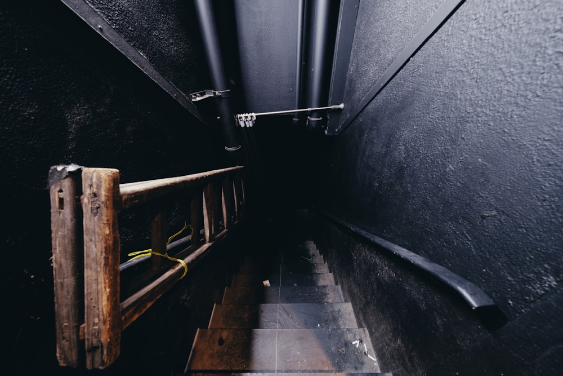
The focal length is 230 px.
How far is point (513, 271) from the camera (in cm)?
91.1
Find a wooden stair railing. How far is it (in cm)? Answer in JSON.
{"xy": [101, 250], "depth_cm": 98.2}
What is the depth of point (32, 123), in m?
1.101
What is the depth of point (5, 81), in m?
1.014
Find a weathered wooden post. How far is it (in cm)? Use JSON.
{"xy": [67, 261], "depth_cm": 97.5}
